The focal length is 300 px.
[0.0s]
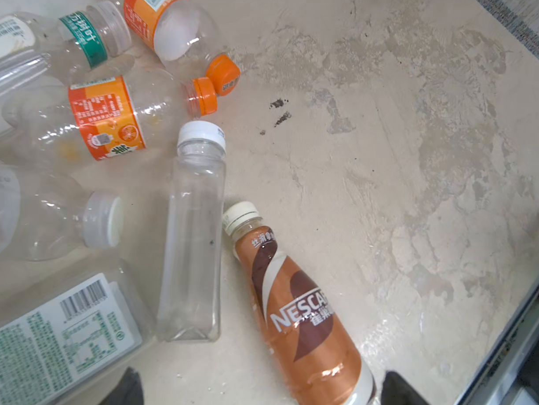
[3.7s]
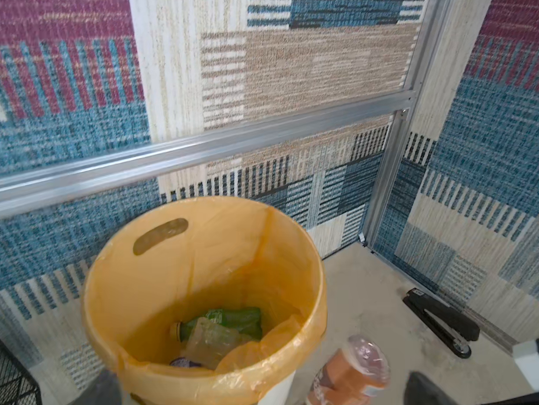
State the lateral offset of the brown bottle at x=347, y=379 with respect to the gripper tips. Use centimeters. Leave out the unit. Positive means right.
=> 10.2
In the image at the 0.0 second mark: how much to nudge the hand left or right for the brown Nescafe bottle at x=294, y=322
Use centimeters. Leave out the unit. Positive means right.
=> 2.4
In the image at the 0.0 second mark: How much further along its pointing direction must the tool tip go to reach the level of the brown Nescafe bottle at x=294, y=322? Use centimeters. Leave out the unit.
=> 8.8
